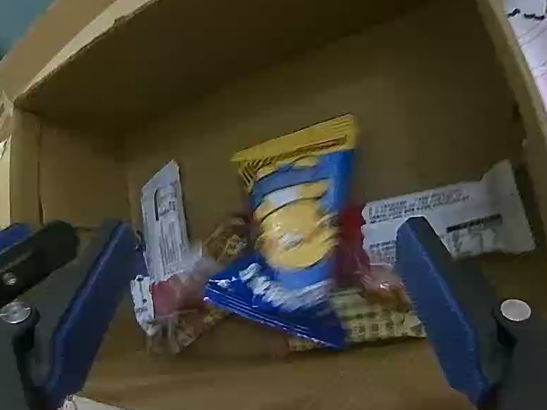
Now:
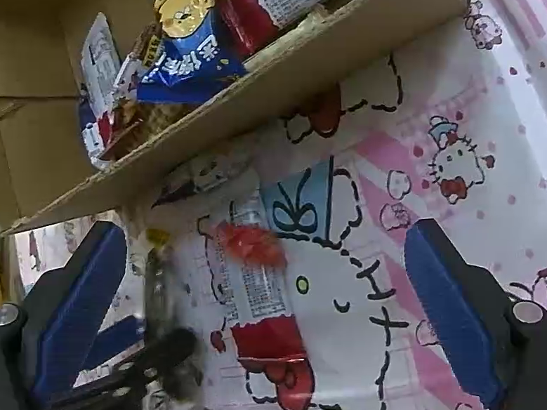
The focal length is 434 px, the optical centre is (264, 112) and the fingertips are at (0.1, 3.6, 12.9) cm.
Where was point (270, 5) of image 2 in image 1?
[374, 253]
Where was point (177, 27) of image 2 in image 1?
[282, 253]
